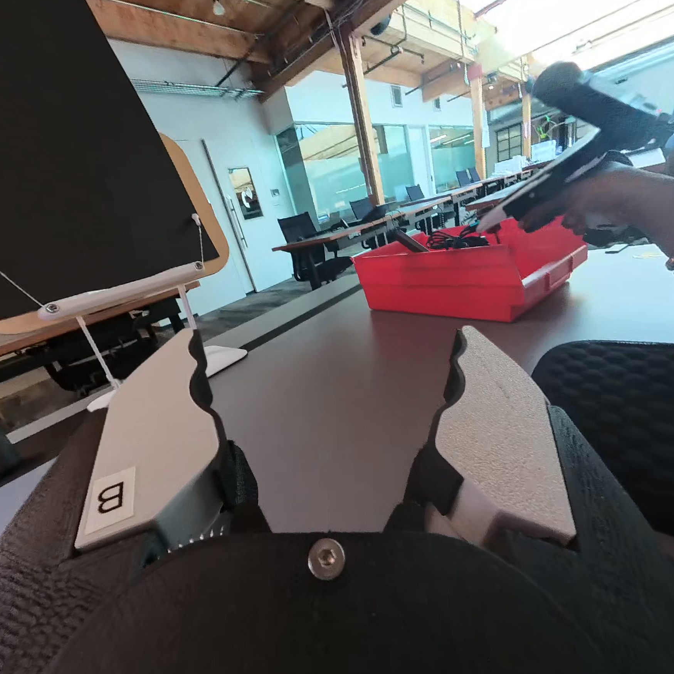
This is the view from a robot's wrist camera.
The segment joining the white stand located at (130,293) and the dark table located at (320,396) has a length of 0.30 meters.
The distance of pixel (215,286) from the bin located at (460,284) is about 5.05 meters.
From the camera, the bin located at (460,284) is more distant than the dark table located at (320,396) by 0.07 meters.
In terms of distance to the camera, between pixel (215,286) and the white stand located at (130,293) the larger belongs to pixel (215,286).
Pixel (440,404) has a depth from the camera of 0.28 meters.
The range from the camera to pixel (120,189) is 0.45 meters.
